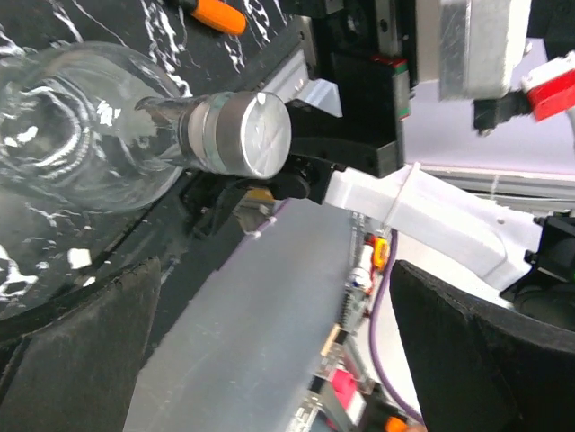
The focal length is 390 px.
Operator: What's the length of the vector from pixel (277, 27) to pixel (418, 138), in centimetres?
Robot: Roughly 32.2 centimetres in a straight line.
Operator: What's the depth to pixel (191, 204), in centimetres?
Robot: Roughly 43.2 centimetres.
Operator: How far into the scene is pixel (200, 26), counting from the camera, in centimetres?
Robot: That's 41.3 centimetres.
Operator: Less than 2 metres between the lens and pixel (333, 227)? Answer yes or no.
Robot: Yes.
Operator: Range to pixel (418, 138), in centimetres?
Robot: Roughly 69.4 centimetres from the viewpoint.
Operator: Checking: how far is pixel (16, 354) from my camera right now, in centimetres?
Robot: Around 6.8 centimetres.
